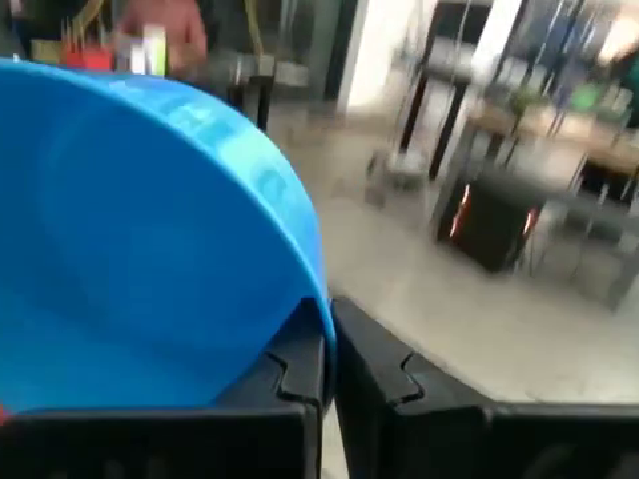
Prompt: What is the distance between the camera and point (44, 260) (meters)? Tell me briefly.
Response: Around 0.14 meters.

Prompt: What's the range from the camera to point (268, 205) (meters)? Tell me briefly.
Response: It's about 0.08 meters away.

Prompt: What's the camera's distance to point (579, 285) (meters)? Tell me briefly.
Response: Roughly 2.76 meters.

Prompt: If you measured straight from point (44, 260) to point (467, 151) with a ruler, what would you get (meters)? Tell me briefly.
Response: About 3.23 meters, straight-line.

